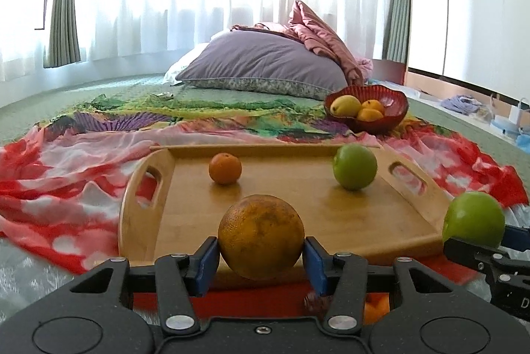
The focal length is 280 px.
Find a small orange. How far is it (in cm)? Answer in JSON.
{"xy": [223, 166], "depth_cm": 32.5}
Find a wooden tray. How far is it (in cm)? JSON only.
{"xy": [385, 221], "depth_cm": 28.1}
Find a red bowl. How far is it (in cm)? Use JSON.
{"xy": [395, 100], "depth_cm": 63.5}
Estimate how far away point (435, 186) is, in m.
0.298
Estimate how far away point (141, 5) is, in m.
1.329
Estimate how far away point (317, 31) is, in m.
1.104
